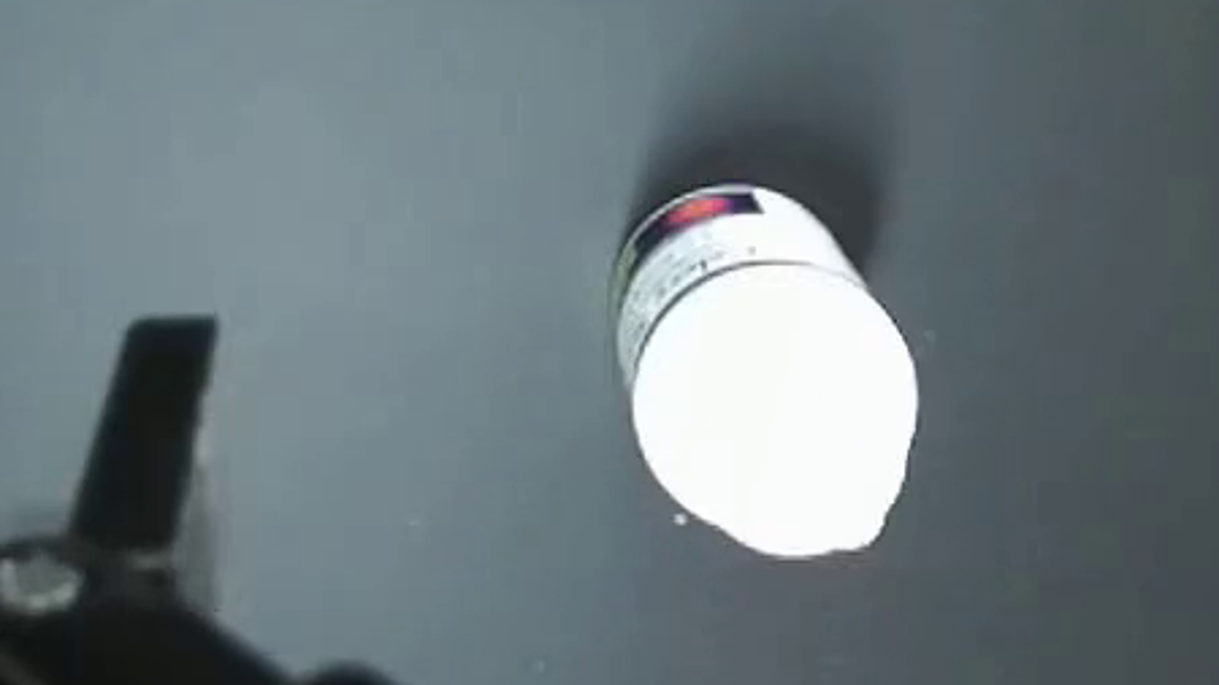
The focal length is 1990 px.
How much is the width of the bottle?

5.4 centimeters

I'd like the distance from the camera to the bottle.

37.4 centimeters

